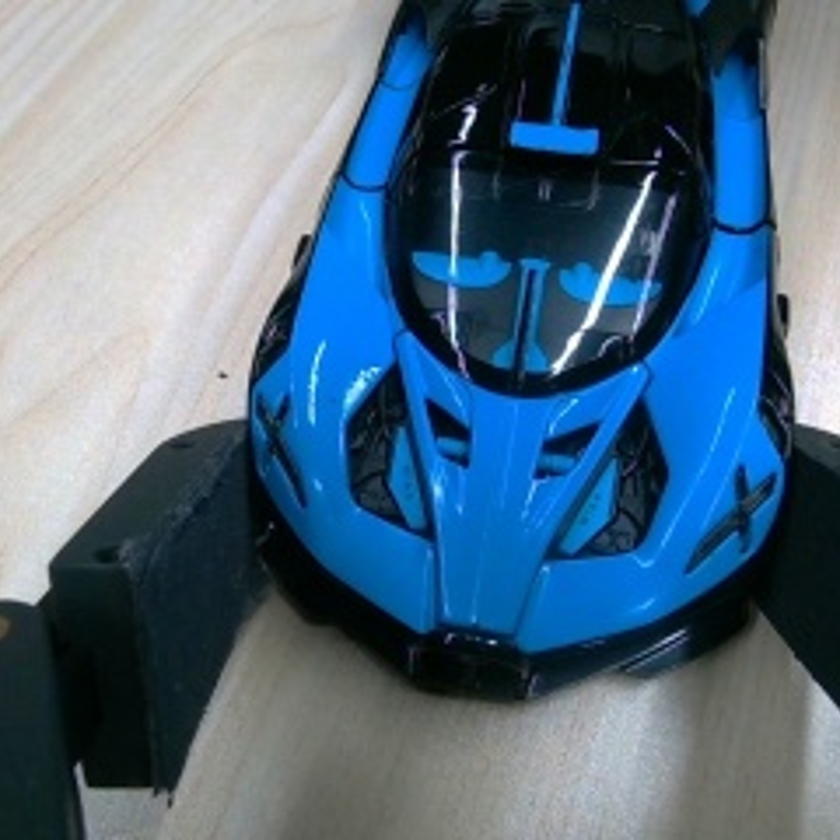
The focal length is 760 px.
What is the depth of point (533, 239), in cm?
9.0
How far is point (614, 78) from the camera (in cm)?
9.7
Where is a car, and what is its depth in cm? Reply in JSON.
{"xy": [523, 393], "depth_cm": 8.4}
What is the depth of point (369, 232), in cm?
9.5
